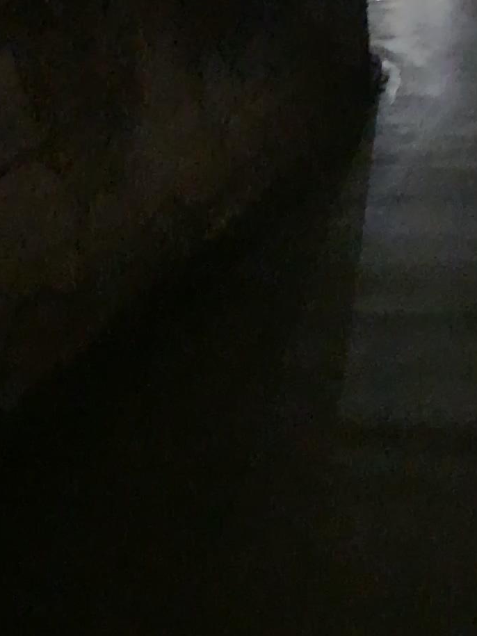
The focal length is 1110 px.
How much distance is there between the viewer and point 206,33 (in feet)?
16.3

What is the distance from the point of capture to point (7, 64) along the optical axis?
3.47m

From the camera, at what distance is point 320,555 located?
2.61 m

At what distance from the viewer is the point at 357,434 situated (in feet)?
10.4

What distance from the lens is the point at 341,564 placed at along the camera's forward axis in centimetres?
256

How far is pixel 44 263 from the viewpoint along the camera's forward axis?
371cm

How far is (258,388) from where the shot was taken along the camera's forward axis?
3526mm

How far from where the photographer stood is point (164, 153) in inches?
182
